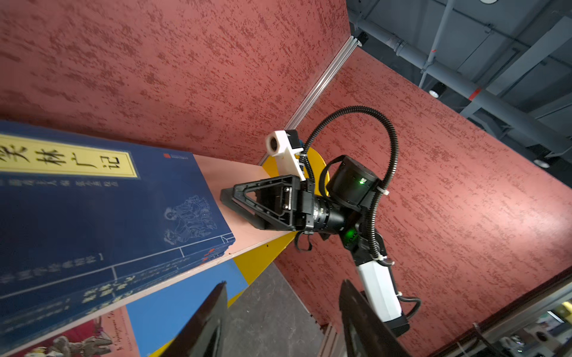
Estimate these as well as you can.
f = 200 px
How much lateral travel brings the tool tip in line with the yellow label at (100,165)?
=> Maybe 169 mm to the left.
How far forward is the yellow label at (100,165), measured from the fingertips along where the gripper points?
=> 113 mm along the approach axis.
